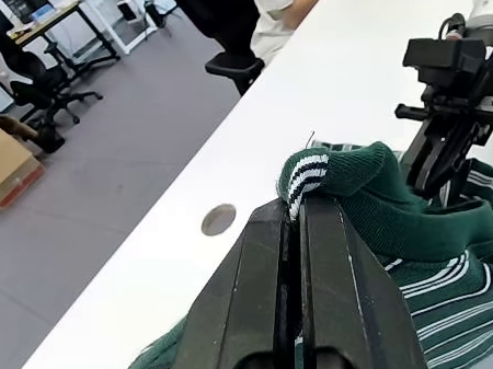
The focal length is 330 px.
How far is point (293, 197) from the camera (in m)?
0.083
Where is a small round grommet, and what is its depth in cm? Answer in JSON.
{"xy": [218, 219], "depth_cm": 43.2}
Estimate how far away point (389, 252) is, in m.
0.119
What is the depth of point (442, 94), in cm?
25.2
